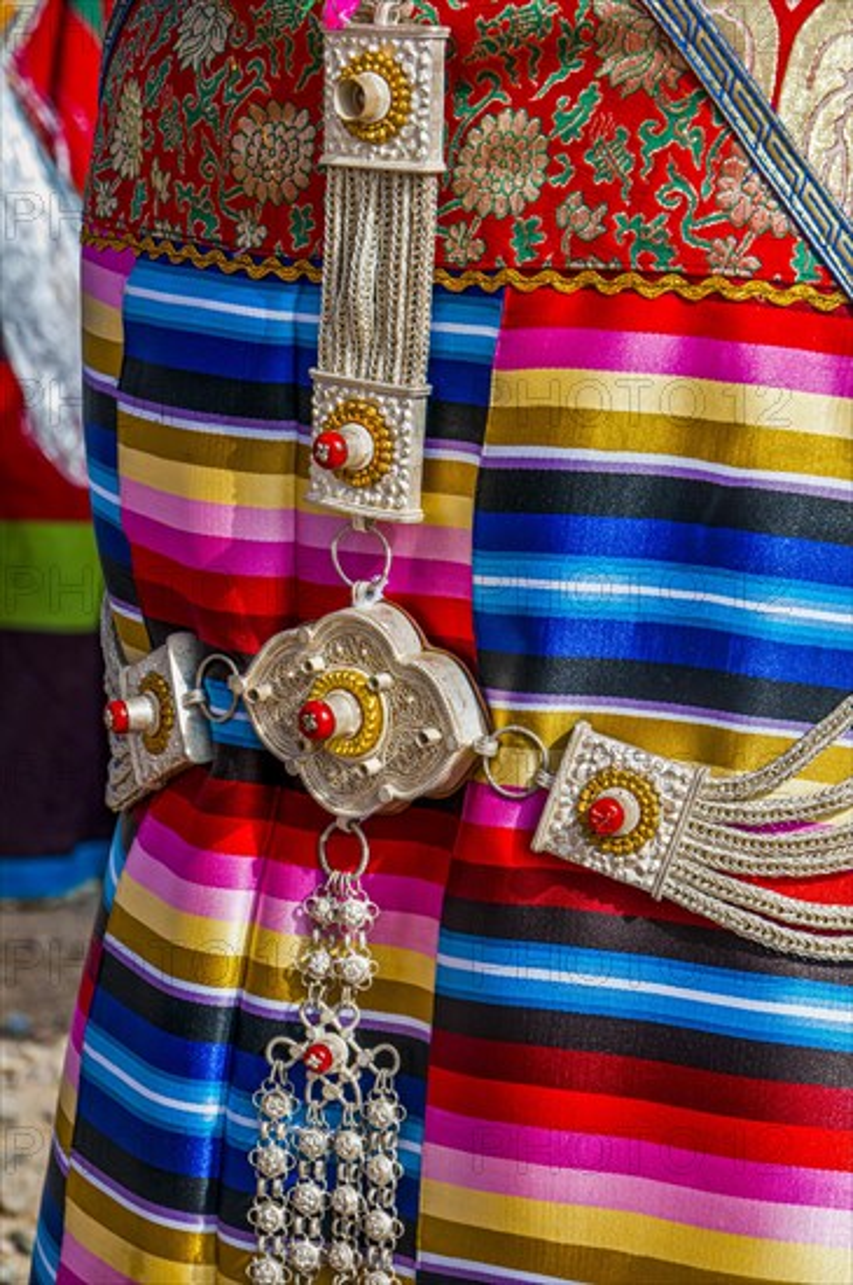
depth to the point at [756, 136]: 1.17 metres
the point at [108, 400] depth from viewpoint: 1.35 metres
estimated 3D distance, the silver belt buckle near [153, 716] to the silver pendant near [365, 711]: 0.13 metres
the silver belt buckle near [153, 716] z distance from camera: 1.34 metres
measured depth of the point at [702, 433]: 1.19 metres
